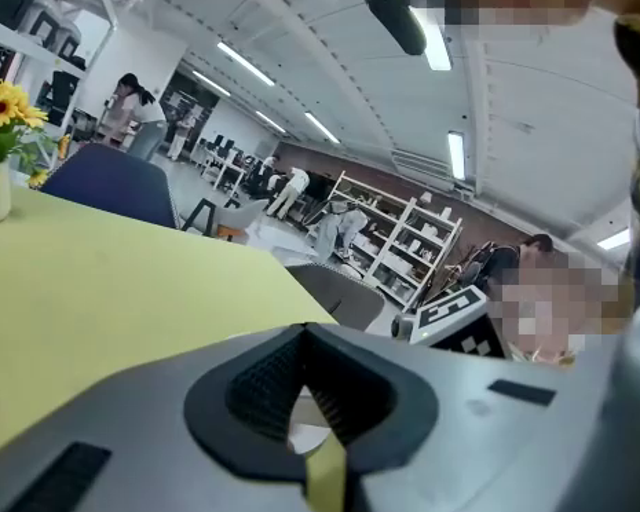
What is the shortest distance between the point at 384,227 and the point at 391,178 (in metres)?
1.16

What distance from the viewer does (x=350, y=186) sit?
4.54 meters

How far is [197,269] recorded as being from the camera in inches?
13.14

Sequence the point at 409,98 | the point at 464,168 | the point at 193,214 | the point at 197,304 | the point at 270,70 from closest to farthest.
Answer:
the point at 197,304, the point at 193,214, the point at 409,98, the point at 464,168, the point at 270,70

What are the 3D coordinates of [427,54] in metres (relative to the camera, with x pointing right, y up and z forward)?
(0.943, 1.589, 1.139)

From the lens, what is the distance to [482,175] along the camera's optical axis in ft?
9.26

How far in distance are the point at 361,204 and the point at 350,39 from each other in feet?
10.08

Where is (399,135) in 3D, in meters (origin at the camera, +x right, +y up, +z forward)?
(1.587, 2.250, 3.477)

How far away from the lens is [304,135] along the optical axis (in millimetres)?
4599

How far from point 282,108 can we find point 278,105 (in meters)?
0.12

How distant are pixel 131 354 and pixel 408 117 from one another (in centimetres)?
384.8

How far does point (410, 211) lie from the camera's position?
3.95 metres

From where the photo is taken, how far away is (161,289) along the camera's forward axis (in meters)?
0.24

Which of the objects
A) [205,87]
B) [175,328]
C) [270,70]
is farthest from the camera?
[205,87]

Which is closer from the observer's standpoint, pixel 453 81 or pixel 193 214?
pixel 193 214

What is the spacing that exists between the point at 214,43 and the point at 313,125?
110.14 inches

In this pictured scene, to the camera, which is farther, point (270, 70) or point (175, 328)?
point (270, 70)

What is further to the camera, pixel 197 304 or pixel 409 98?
pixel 409 98

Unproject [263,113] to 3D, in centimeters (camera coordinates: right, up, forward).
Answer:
(-125.4, 325.0, 394.4)

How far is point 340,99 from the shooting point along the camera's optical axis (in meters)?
3.12

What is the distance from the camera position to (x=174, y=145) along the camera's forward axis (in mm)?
3894

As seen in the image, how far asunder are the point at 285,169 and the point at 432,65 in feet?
12.89

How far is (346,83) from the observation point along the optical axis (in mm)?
2446
